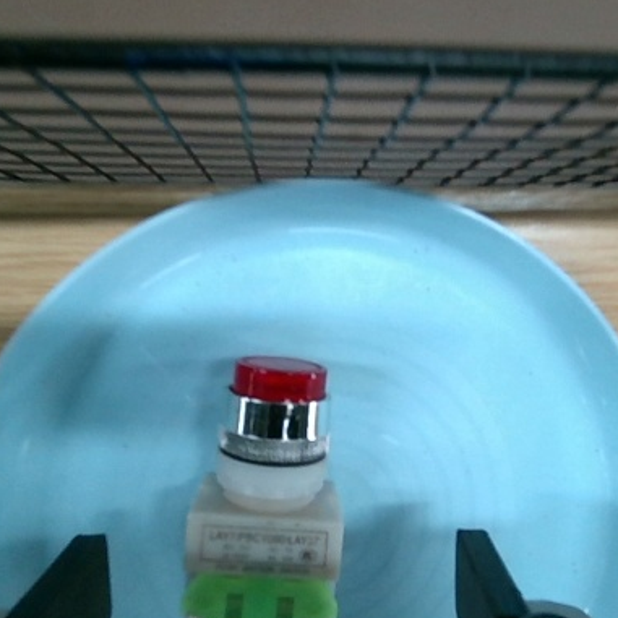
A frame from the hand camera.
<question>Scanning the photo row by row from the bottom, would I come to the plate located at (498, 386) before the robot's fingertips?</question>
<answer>no</answer>
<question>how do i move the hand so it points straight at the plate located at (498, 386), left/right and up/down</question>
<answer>right: 60 millimetres and up: 39 millimetres</answer>
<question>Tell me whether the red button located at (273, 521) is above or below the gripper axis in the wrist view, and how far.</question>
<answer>up: 13 millimetres</answer>
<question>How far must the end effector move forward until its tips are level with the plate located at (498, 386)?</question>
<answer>20 millimetres</answer>
